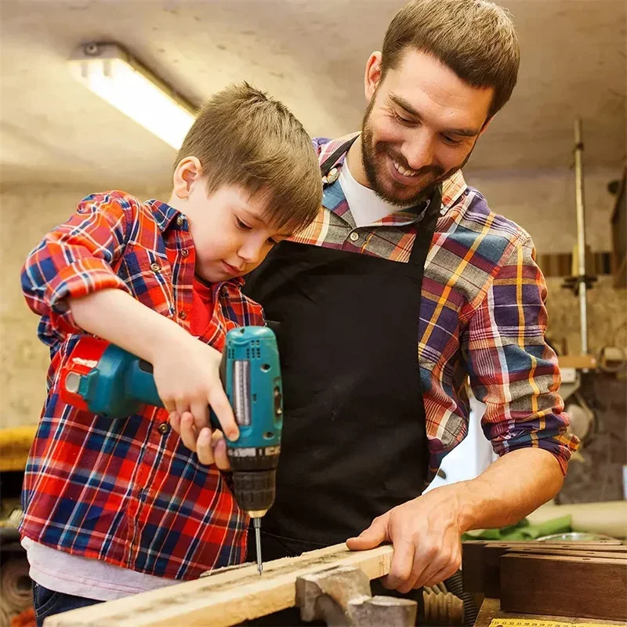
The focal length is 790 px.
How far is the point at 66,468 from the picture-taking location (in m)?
1.28

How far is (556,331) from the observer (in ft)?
18.4

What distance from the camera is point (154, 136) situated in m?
5.12

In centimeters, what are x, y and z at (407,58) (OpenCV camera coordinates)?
(20, -54, 168)

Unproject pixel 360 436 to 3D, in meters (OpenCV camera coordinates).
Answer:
(0.10, 0.26, 1.66)

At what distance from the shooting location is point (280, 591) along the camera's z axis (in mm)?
991

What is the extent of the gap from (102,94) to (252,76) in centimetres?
81

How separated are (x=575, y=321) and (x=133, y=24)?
11.7 ft

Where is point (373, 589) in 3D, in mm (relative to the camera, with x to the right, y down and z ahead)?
(104, 479, 1364)

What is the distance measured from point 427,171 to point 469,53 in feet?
0.83

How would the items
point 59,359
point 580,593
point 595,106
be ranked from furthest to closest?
point 595,106 → point 580,593 → point 59,359

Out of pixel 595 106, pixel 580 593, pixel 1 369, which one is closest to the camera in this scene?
pixel 580 593

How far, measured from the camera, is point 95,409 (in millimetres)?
1164

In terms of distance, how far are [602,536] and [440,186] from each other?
5.63 ft

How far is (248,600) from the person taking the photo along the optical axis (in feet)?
3.12

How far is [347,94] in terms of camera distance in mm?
4500

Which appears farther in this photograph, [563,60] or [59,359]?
[563,60]

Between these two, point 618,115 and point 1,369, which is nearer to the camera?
point 618,115

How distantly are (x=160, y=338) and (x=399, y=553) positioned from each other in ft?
1.84

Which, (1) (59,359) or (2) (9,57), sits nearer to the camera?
(1) (59,359)

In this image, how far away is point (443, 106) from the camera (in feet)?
5.34

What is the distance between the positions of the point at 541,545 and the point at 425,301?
0.69 metres

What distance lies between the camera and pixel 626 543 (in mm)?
2332
